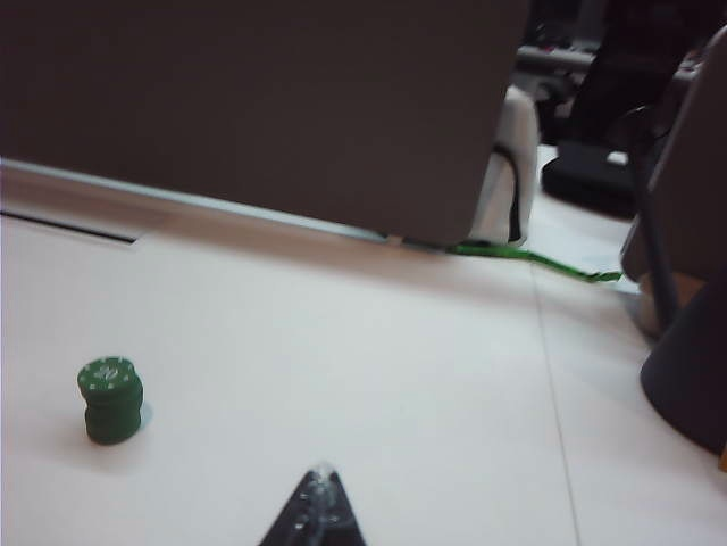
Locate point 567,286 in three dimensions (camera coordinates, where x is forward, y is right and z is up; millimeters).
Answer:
(712, 271, -20)

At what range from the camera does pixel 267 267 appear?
0.652 m

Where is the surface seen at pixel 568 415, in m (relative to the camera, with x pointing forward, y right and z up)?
(0.494, 0.189, -0.137)

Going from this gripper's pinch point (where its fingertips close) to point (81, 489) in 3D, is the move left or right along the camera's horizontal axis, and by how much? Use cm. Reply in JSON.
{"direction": "left", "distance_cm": 19.5}

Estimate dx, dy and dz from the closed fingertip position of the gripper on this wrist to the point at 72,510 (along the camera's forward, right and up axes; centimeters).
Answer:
(25.6, -19.4, -12.5)

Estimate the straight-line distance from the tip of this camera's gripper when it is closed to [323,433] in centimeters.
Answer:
35.6

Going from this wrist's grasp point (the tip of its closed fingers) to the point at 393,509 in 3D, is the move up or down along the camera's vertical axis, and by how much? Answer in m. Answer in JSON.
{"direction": "down", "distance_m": 0.139}

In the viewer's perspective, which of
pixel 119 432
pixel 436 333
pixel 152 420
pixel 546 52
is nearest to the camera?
pixel 119 432

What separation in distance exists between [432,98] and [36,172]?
0.622m

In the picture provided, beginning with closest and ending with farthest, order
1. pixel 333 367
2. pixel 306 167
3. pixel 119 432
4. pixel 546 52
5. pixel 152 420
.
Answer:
pixel 119 432, pixel 152 420, pixel 333 367, pixel 306 167, pixel 546 52

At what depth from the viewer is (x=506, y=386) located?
0.520 metres

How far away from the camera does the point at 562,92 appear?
127.03 inches

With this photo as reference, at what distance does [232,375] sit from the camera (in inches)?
18.93

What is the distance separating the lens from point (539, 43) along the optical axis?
3448 millimetres

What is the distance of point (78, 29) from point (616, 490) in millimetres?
789

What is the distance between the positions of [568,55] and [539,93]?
1.131 ft

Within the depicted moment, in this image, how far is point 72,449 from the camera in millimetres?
393

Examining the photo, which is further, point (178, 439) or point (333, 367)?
point (333, 367)

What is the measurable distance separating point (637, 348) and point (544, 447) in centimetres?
22.9

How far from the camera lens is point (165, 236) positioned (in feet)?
2.255

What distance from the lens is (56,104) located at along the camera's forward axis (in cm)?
72.1

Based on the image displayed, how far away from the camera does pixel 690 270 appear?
67.0cm

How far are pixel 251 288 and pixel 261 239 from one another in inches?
4.88

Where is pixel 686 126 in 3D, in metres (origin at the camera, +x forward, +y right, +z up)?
(0.604, 0.369, 0.168)

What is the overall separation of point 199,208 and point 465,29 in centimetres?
44.5

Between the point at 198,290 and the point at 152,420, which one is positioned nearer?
the point at 152,420

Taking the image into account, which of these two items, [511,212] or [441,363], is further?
[511,212]
